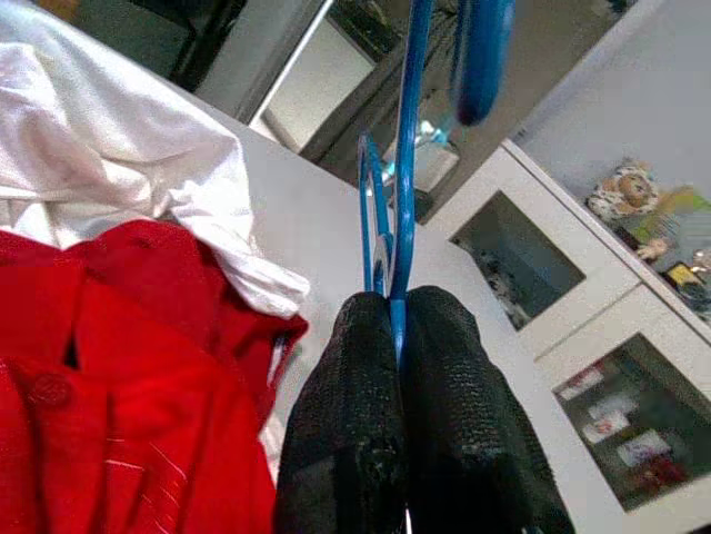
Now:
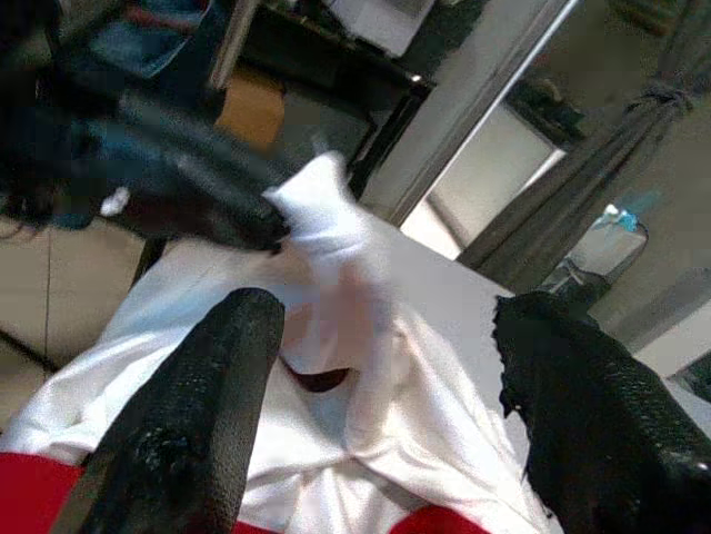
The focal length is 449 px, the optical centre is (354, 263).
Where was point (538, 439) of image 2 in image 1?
on the gripper
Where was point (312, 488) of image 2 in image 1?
[37, 221]
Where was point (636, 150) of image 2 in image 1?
[432, 61]
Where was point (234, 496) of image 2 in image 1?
on the gripper
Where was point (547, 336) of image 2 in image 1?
on the gripper
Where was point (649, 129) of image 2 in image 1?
[441, 42]
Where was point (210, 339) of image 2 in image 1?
on the gripper
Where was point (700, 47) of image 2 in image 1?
out of view
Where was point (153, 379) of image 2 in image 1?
on the gripper
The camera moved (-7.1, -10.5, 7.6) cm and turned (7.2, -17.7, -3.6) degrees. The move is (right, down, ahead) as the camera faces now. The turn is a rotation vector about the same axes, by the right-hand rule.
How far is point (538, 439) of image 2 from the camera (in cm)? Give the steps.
In image 1: it moves with the camera, so can't triangulate
Depth by eye ≈ 8.2 cm
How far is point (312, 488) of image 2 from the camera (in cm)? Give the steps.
In image 1: (37, 221)
Lens distortion: small
Without the rotation = (37, 221) rotated by (-7.2, 17.7, 3.6) degrees = (214, 267)
Disparity in y = 267 − 488 = -221 px
Pixels from centre = 267 − 263 = 4 px
Depth = (focal length × move down − pixels from centre × move ahead) / disparity = (449 × (-10.5) − 4 × 7.6) / (-221) = (-4714.5 − 30.4) / (-221) = -4744.9 / (-221) = 21.5 cm
